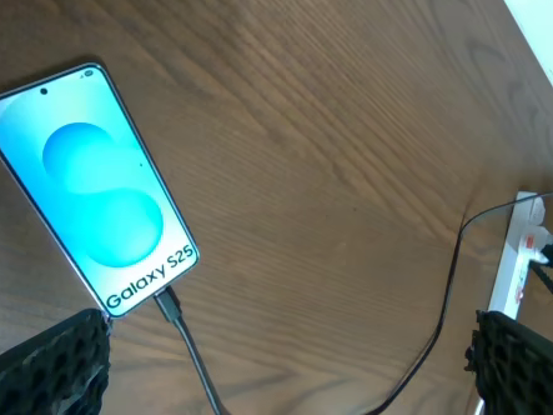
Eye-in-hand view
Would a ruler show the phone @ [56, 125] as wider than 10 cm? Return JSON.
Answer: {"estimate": false}
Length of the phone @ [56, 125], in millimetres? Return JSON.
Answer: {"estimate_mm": 144}
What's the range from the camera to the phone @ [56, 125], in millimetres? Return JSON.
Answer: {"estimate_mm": 223}
